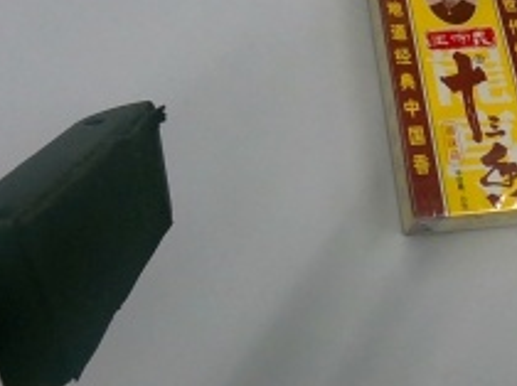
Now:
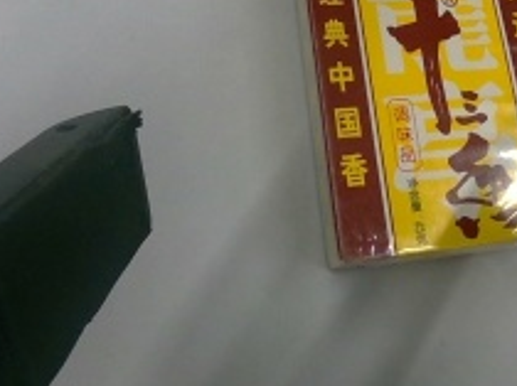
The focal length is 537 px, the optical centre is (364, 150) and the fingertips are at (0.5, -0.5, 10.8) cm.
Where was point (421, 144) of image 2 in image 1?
[463, 148]
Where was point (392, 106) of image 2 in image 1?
[444, 126]
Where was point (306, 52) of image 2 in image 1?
[388, 94]
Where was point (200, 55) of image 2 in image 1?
[316, 97]
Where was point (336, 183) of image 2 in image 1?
[410, 172]
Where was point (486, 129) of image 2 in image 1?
[505, 139]
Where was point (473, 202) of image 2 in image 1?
[498, 185]
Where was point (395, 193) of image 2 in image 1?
[447, 178]
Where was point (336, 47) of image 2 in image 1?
[407, 90]
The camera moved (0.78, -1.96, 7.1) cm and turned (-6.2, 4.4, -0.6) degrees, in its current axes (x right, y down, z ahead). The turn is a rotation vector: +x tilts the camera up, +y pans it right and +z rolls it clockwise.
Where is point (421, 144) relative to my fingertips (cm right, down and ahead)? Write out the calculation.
In image 1: (463, 148)
Lens distortion: small
Without the rotation = (463, 148) rotated by (6.2, -4.4, 0.6) degrees = (422, 91)
Shift in y = 91 − 144 = -53 px
Pixels from centre = 91 − 150 = -59 px
Depth = (focal length × move down − pixels from centre × move ahead) / shift = (537 × (-1.96) − (-59) × 7.1) / (-53) = (-1052.52 − (-418.9)) / (-53) = -633.62 / (-53) = 12.0 cm
Right of the camera = (x − centre x) × depth / focal length = (421 − 364) × 12.0 / 537 = 1.3 cm
Down from the camera = (y − centre y) × depth / focal length = (144 − 150) × 12.0 / 537 = -0.1 cm
From the fingertips = (right, down, depth) − fingertips = (1.3, -0.1, 12.0) − (0.5, -0.5, 10.8) = (0.8, 0.4, 1.2) cm
Between the fingers? maybe
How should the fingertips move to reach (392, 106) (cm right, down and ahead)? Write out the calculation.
In image 1: (444, 126)
Lens distortion: small
Without the rotation = (444, 126) rotated by (6.2, -4.4, 0.6) degrees = (403, 68)
Shift in y = 68 − 106 = -38 px
Pixels from centre = 68 − 150 = -82 px
Depth = (focal length × move down − pixels from centre × move ahead) / shift = (537 × (-1.96) − (-82) × 7.1) / (-38) = (-1052.52 − (-582.2)) / (-38) = -470.32 / (-38) = 12.4 cm
Right of the camera = (x − centre x) × depth / focal length = (392 − 364) × 12.4 / 537 = 0.6 cm
Down from the camera = (y − centre y) × depth / focal length = (106 − 150) × 12.4 / 537 = -1.0 cm
From the fingertips = (right, down, depth) − fingertips = (0.6, -1.0, 12.4) − (0.5, -0.5, 10.8) = (0.1, -0.5, 1.6) cm
Between the fingers? no
